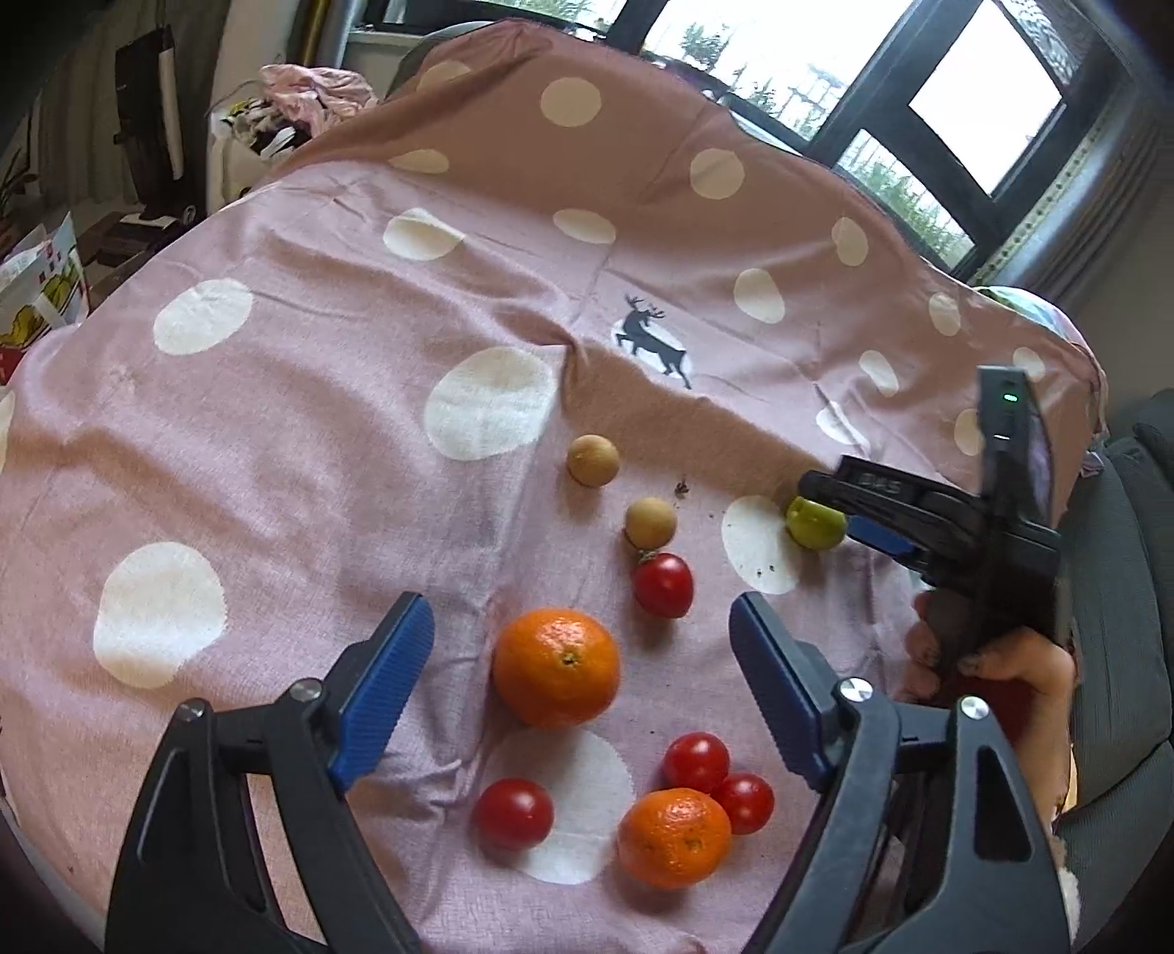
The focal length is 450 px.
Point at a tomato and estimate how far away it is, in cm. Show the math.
Pixel: (662, 586)
Edges: (663, 552), (663, 618)
Apparent span = 618 - 552 = 66 px
Actual span ≈ 3.0 cm
Depth = focal length × actual span / apparent span = 450 × 3.0 / 66 = 20.5 cm
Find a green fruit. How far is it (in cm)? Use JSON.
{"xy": [807, 526], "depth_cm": 26.1}
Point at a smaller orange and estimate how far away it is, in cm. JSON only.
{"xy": [674, 837], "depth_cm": 11.5}
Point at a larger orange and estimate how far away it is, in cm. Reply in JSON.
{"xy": [556, 664], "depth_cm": 13.5}
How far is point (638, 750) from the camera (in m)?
0.16
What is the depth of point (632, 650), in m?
0.19
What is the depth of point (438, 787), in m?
0.10
